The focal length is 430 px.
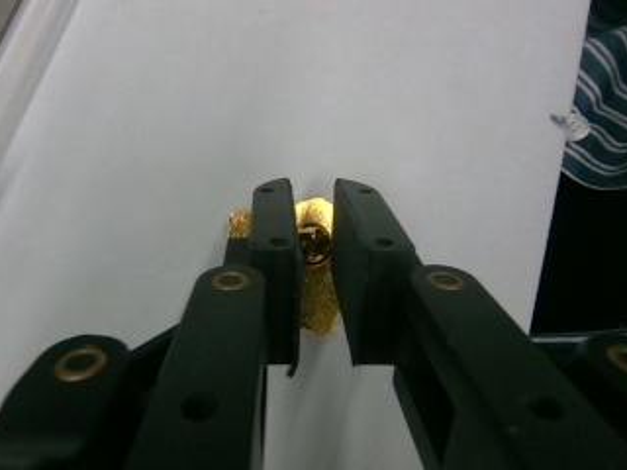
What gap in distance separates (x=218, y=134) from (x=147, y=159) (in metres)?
0.021

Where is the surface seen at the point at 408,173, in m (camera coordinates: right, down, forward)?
(0.027, -0.018, 0.123)

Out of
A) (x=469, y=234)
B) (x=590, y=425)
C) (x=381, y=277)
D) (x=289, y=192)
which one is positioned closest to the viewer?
(x=590, y=425)

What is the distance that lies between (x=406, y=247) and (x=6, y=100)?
0.381ft

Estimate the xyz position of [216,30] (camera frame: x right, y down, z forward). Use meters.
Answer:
(-0.029, -0.061, 0.125)

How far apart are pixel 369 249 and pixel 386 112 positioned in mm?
63

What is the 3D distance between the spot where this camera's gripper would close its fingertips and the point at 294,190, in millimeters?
17

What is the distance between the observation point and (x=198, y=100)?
0.120m

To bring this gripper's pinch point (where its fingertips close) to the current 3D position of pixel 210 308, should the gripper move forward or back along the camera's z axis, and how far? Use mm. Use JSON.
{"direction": "back", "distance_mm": 48}

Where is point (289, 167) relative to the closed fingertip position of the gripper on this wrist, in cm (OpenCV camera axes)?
(-0.9, -2.1, 0.7)

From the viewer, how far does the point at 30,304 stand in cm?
10.3

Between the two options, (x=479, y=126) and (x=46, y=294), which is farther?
(x=479, y=126)

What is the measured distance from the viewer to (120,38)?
0.121 meters

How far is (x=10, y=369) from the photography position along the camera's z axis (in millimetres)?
99

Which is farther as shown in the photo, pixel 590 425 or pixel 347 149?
pixel 347 149

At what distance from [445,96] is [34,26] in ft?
0.406

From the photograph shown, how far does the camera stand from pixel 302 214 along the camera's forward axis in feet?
0.349

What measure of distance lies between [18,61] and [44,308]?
7.2cm

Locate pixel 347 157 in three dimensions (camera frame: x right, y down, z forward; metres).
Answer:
(0.010, -0.022, 0.122)

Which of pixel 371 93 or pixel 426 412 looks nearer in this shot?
pixel 426 412

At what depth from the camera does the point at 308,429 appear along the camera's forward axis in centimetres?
10.6

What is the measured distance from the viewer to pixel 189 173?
0.378ft

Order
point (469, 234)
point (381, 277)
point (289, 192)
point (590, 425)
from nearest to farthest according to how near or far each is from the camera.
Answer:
point (590, 425)
point (381, 277)
point (289, 192)
point (469, 234)

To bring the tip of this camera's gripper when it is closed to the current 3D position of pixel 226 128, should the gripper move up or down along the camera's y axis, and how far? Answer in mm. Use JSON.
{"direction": "up", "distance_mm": 32}

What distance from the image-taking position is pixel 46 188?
110mm

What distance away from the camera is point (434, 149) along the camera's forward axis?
0.126 meters
